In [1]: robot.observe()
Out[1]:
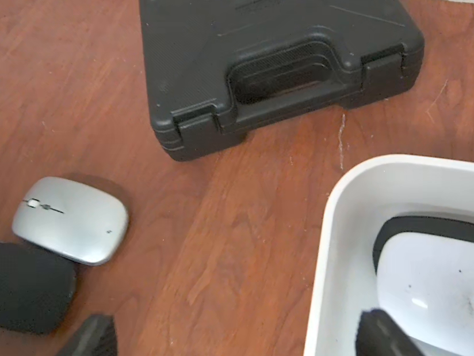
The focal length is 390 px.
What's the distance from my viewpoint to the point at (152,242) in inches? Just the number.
13.4
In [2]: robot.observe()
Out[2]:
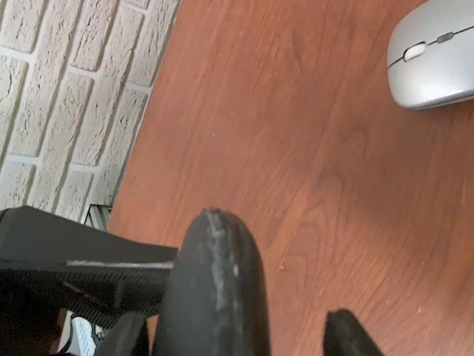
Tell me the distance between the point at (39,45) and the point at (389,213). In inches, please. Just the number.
21.0
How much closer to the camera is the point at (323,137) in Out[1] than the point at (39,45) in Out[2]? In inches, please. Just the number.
8.3
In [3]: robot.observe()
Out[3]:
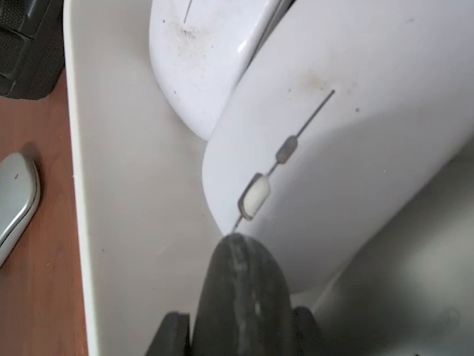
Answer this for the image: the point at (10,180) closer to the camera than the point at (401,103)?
no
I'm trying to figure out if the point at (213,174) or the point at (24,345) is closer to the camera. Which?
point at (213,174)
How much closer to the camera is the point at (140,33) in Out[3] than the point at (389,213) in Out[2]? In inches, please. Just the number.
2.9
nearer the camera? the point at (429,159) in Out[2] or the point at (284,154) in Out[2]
point at (429,159) in Out[2]
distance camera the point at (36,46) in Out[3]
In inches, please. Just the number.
10.4
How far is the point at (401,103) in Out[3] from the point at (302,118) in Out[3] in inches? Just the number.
1.0
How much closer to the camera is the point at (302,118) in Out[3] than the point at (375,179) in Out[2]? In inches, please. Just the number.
6.3
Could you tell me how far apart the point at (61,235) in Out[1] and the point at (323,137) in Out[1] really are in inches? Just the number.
9.4
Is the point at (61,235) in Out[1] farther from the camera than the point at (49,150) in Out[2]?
no
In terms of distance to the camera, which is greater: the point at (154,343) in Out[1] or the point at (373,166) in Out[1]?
point at (154,343) in Out[1]
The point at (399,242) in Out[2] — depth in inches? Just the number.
9.7
